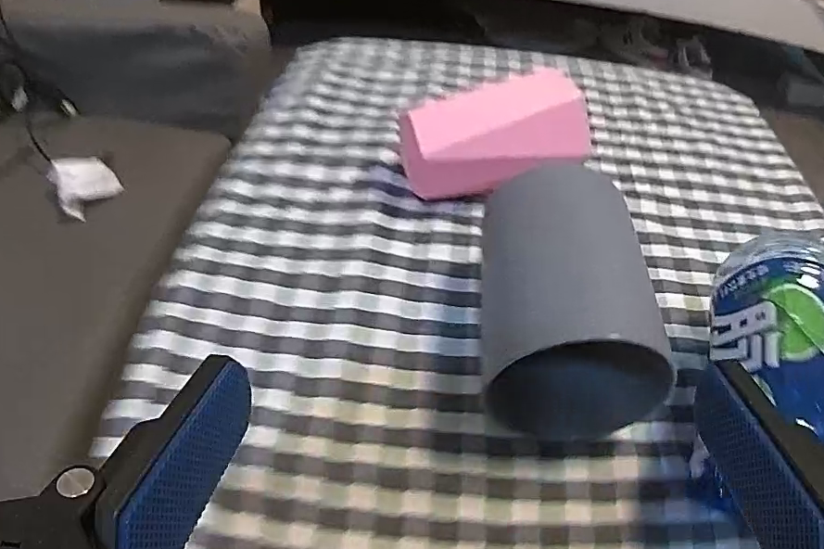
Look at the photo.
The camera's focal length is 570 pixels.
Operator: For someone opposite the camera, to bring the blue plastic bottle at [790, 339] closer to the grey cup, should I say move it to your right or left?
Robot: Right.
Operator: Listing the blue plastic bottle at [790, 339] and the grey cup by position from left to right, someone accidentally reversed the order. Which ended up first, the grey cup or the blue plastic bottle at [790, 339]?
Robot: The blue plastic bottle.
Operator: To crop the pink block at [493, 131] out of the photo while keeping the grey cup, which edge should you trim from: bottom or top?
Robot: Top.
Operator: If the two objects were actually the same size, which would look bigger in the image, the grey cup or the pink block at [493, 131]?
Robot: The grey cup.
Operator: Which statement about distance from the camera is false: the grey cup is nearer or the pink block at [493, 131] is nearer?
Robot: The pink block is nearer.
